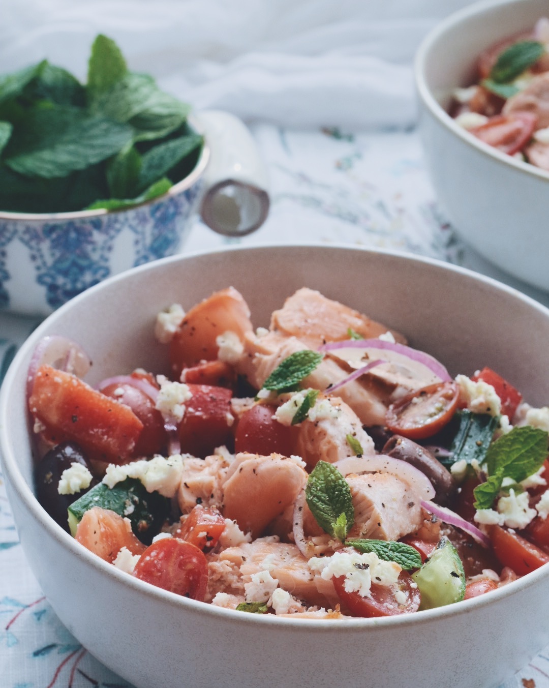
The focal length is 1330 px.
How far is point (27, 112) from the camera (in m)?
0.60
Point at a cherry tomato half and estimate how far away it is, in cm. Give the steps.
Pixel: (379, 598)
Opposite edges: (340, 599), (420, 596)
Size in the image = sqrt((420 - 340)^2 + (599 - 596)^2) = 80 px
Physical size: about 2.3 cm
Depth = focal length * physical size / size in the image = 1330 * 2.3 / 80 = 38.2 cm
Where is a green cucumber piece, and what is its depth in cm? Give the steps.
Pixel: (124, 506)
Opposite edges: (73, 502), (168, 512)
Size in the image = sqrt((168 - 73)^2 + (512 - 502)^2) = 96 px
Physical size: about 3.0 cm
Depth = focal length * physical size / size in the image = 1330 * 3.0 / 96 = 41.6 cm
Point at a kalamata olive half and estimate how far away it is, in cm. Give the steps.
Pixel: (53, 477)
Opposite edges: (52, 518), (64, 442)
Size in the image = sqrt((64 - 52)^2 + (518 - 442)^2) = 77 px
Physical size: about 2.5 cm
Depth = focal length * physical size / size in the image = 1330 * 2.5 / 77 = 43.2 cm
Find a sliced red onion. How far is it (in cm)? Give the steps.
Pixel: (395, 349)
Opposite edges: (323, 345), (448, 372)
Size in the image = sqrt((448 - 323)^2 + (372 - 345)^2) = 128 px
Physical size: about 4.6 cm
Depth = focal length * physical size / size in the image = 1330 * 4.6 / 128 = 47.8 cm
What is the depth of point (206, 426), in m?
0.46
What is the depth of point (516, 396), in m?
0.47
